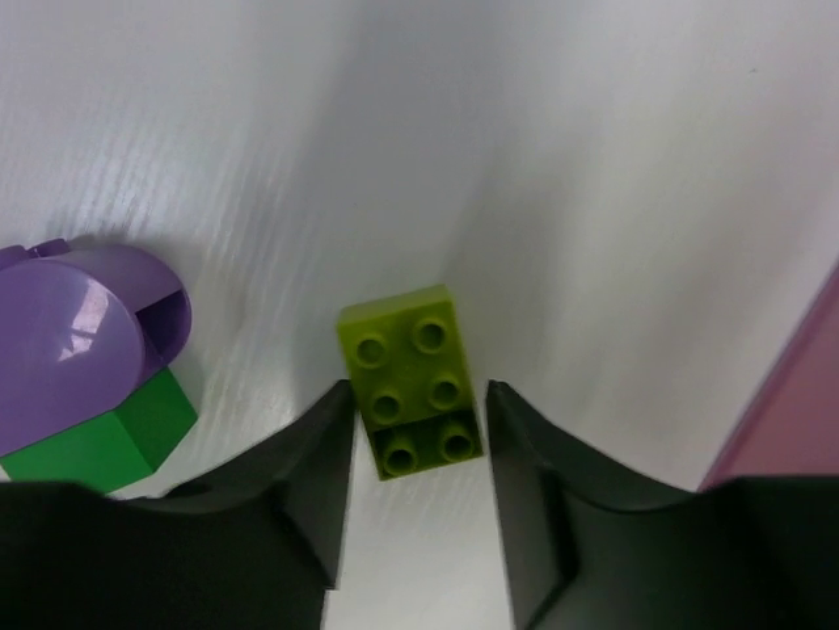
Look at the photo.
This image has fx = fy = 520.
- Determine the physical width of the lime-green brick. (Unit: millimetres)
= 30
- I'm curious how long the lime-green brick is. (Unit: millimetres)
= 47
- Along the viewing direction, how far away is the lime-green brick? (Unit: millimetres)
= 132
